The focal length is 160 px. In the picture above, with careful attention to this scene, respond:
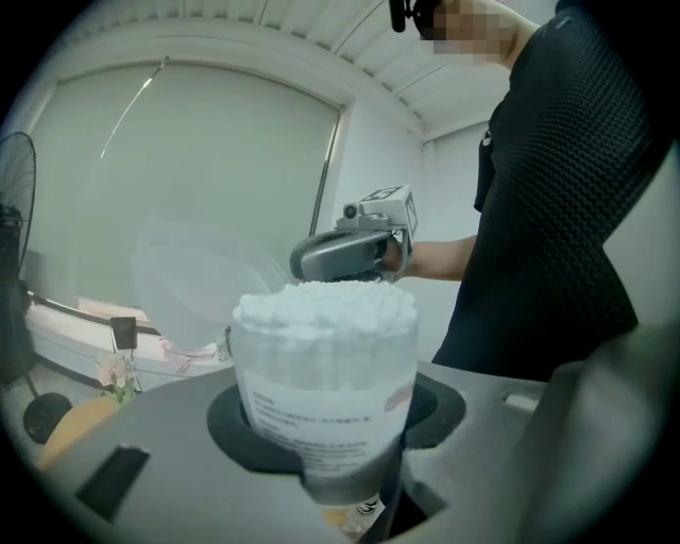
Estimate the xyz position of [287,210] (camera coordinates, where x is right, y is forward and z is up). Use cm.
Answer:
(-38.6, 112.0, 46.1)

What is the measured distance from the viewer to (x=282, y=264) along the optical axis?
115.9 cm

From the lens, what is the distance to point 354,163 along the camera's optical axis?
108.1 cm

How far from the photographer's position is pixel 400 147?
1322 millimetres

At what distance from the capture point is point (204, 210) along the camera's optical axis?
0.817m

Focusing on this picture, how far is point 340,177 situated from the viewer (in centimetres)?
103.8

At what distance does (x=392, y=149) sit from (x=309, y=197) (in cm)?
94.5

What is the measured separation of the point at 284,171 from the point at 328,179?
13.78 inches

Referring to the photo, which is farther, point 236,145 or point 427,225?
point 427,225

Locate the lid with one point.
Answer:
(197, 282)

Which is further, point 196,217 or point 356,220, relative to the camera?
point 196,217

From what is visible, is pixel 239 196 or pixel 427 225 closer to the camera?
pixel 239 196

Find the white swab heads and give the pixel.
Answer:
(324, 308)

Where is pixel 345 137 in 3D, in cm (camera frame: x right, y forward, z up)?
(5.0, 103.7, 105.9)

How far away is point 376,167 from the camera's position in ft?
3.923

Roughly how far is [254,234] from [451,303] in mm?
1689

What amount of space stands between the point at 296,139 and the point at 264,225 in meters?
0.761

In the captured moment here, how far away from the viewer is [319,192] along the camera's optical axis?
48.35 inches

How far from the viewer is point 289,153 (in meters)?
1.045
